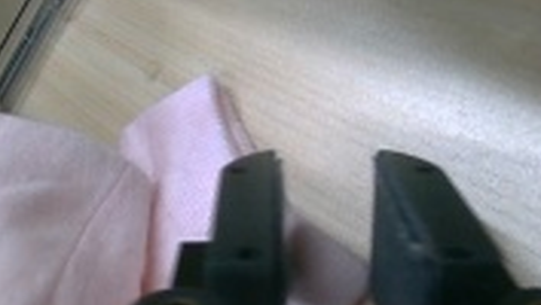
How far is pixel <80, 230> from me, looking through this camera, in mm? Roughly 125 millimeters.
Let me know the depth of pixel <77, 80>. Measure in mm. Maybe 184 millimeters.
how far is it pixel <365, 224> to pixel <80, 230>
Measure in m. Best guess: 0.053 meters.
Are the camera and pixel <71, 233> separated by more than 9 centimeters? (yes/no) Yes
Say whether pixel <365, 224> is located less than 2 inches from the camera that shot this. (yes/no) No
